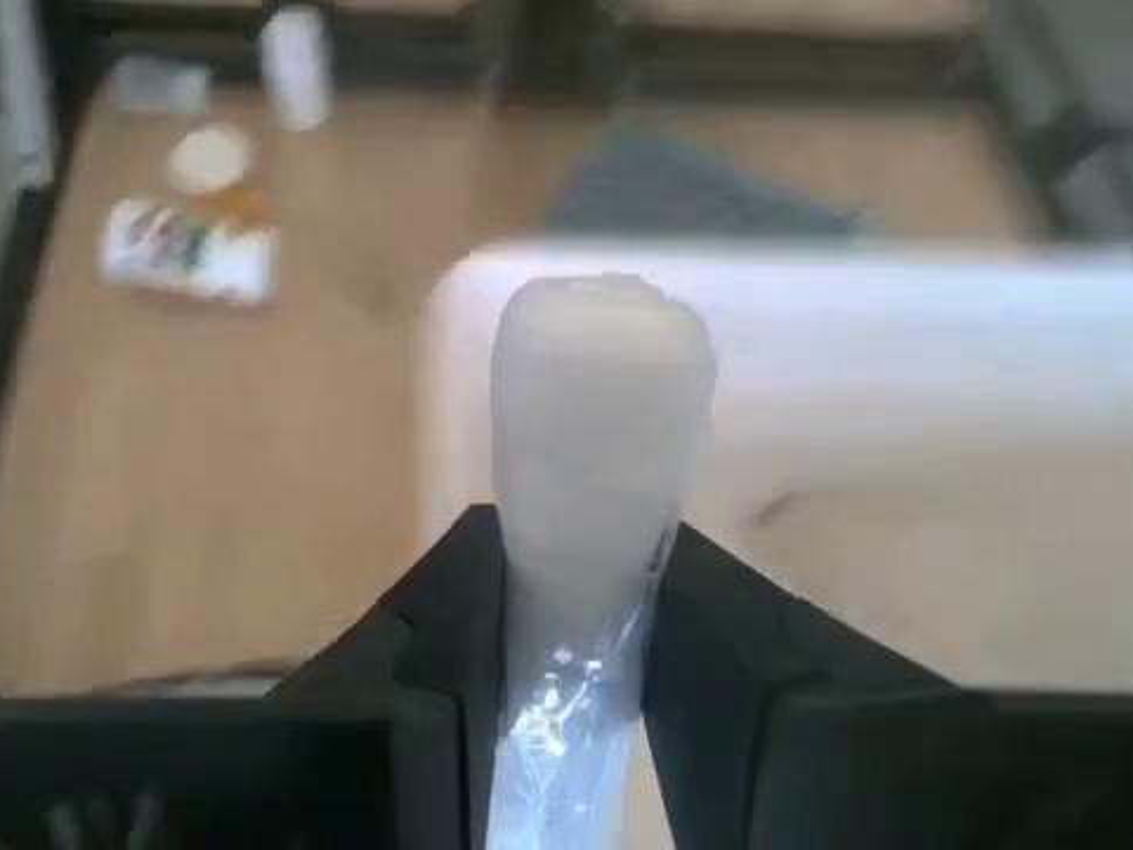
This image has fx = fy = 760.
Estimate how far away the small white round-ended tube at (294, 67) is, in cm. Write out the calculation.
True span ~ 4.8 cm
Endpoints: (262, 71), (330, 64)
Apparent span = sqrt((330 - 262)**2 + (71 - 64)**2) = 68 px
Depth = focal length * true span / apparent span = 760 * 4.8 / 68 = 53.6 cm
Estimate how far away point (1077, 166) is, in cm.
60.7
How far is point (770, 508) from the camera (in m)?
0.427
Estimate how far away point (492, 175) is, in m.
0.560
